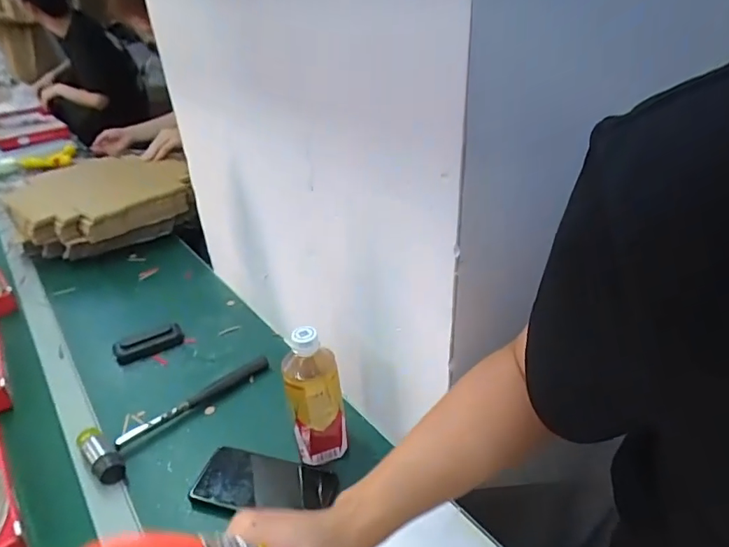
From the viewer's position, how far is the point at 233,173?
2.559ft

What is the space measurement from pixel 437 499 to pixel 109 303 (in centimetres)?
78.8

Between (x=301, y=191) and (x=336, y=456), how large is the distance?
0.336 metres

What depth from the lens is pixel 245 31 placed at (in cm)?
65.2

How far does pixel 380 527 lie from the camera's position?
376mm

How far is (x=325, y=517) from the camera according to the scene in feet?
1.208

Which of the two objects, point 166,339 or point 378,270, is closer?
point 378,270

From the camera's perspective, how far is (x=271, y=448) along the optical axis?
727 mm

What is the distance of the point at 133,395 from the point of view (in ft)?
2.481

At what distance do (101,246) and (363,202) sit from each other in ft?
2.760

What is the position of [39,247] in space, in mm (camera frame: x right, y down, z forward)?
(-711, -57, 1090)

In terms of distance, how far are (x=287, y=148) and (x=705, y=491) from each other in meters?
0.530

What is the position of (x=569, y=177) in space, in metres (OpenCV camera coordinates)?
(0.189, -0.088, 0.458)

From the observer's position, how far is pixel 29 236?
1018 millimetres

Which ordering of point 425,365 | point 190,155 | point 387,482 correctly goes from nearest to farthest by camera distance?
point 387,482 < point 425,365 < point 190,155

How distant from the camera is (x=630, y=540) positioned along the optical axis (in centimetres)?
41.7

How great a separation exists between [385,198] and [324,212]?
10.2 cm

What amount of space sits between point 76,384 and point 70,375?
1.06 inches

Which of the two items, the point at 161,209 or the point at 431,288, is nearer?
the point at 431,288

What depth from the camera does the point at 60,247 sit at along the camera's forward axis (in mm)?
1078

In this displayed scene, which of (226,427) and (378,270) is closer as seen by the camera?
(378,270)

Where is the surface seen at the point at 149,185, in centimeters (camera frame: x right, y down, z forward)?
(-53.3, -21.9, 123.3)

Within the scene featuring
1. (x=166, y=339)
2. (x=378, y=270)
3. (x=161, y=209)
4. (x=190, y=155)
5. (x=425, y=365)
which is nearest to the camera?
(x=378, y=270)
